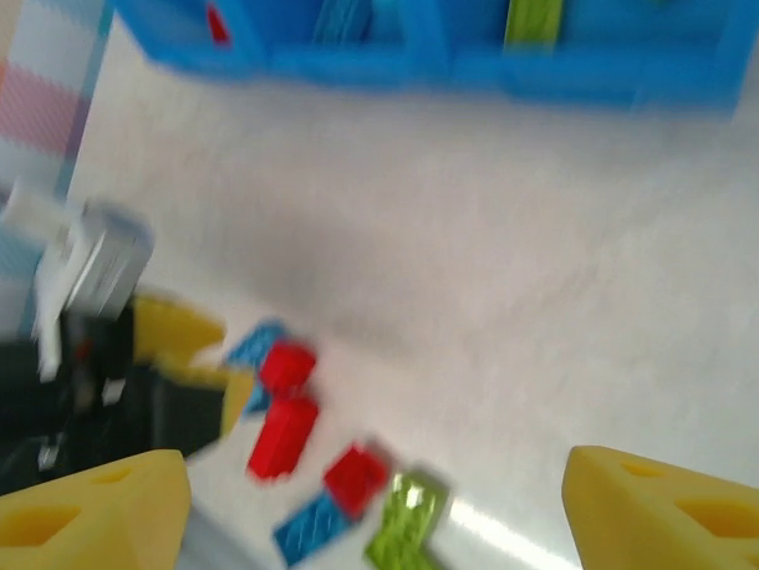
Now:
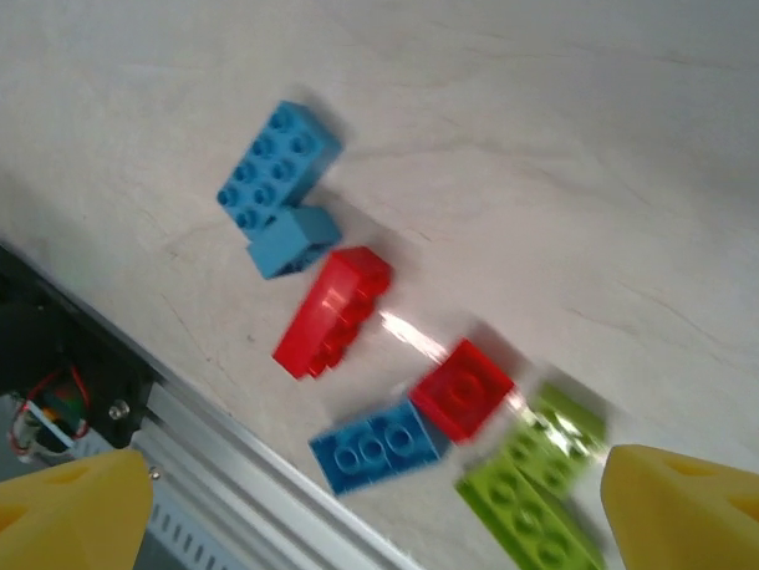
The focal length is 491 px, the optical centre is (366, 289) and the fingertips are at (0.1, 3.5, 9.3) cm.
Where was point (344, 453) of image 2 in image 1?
[292, 537]
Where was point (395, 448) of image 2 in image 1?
[321, 527]
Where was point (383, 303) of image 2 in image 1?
[315, 430]
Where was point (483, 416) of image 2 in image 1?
[364, 492]
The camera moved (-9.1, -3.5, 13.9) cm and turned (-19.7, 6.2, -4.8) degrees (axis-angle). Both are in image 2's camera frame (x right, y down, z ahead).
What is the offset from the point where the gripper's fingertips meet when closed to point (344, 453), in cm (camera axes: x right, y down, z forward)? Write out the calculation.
Match in image 1: (292, 537)
Lens distortion: small
Corrected for the turn = (292, 537) rotated by (19.7, -6.2, 4.8) degrees = (234, 345)
Shift in x = 234 - 344 = -110 px
Pixels from centre = 234 - 366 = -132 px
Depth = (focal length * move right - pixels from centre * move ahead) / shift = (491 * (-9.1) - (-132) * 13.9) / (-110) = (-4468.1 - (-1834.8)) / (-110) = -2633.3 / (-110) = 23.9 cm
Right of the camera = (x - centre x) * depth / focal length = (344 - 366) * 23.9 / 491 = -1.1 cm
Down from the camera = (y - centre y) * depth / focal length = (453 - 289) * 23.9 / 491 = 8.0 cm
From the fingertips = (right, down, depth) - fingertips = (-1.1, 8.0, 23.9) - (0.1, 3.5, 9.3) = (-1.2, 4.5, 14.6) cm
If I closed now, would that point be between the fingertips? no
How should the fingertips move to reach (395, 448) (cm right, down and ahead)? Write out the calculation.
Match in image 1: (321, 527)
Lens distortion: small
Corrected for the turn = (321, 527) rotated by (19.7, -6.2, 4.8) degrees = (262, 338)
Shift in x = 262 - 395 = -133 px
Pixels from centre = 262 - 366 = -104 px
Depth = (focal length * move right - pixels from centre * move ahead) / shift = (491 * (-9.1) - (-104) * 13.9) / (-133) = (-4468.1 - (-1445.6)) / (-133) = -3022.5 / (-133) = 22.7 cm
Right of the camera = (x - centre x) * depth / focal length = (395 - 366) * 22.7 / 491 = 1.3 cm
Down from the camera = (y - centre y) * depth / focal length = (448 - 289) * 22.7 / 491 = 7.4 cm
From the fingertips = (right, down, depth) - fingertips = (1.3, 7.4, 22.7) - (0.1, 3.5, 9.3) = (1.2, 3.9, 13.4) cm
If I closed now, would that point be between the fingertips? no
